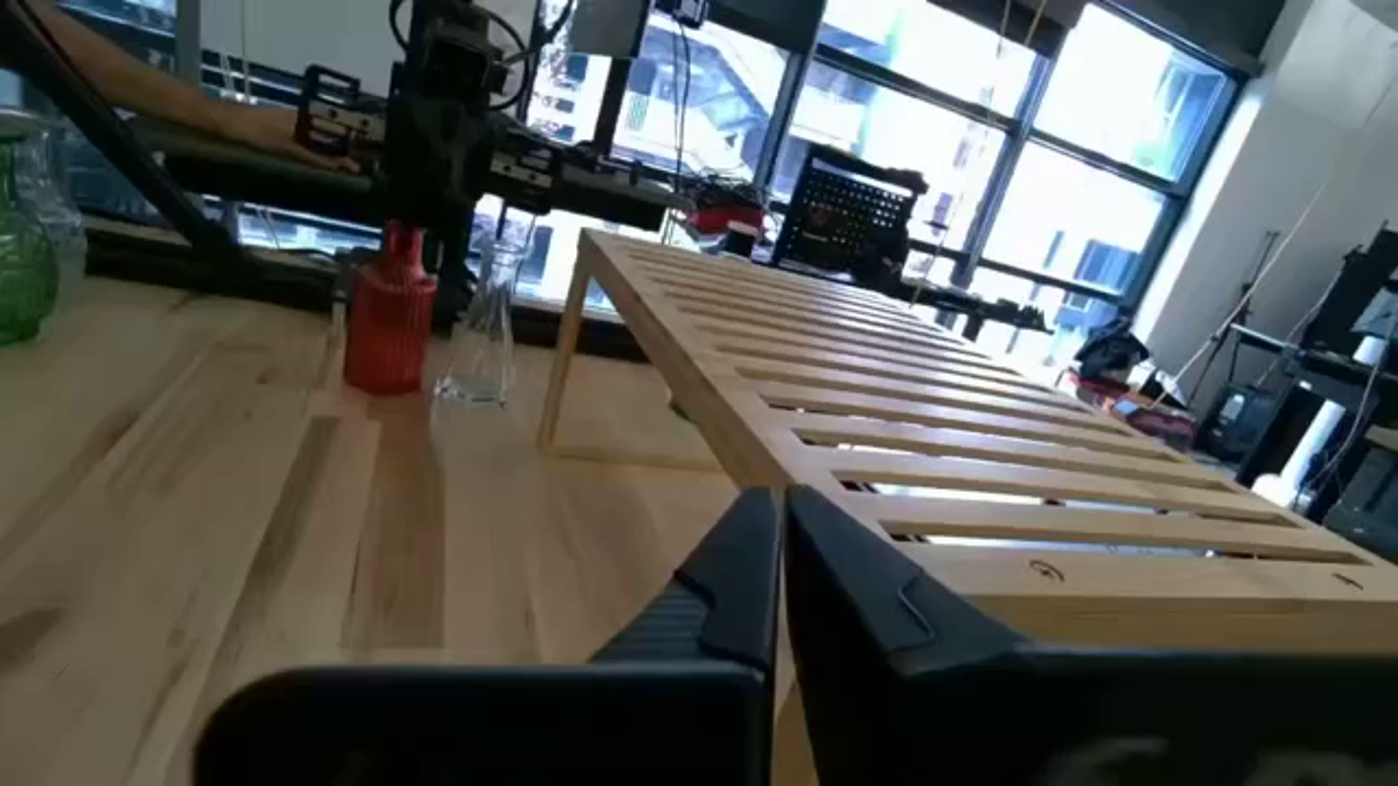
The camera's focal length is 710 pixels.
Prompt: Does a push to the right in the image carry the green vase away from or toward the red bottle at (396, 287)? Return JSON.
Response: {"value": "toward"}

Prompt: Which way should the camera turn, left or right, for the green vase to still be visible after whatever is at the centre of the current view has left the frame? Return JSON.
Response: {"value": "left"}

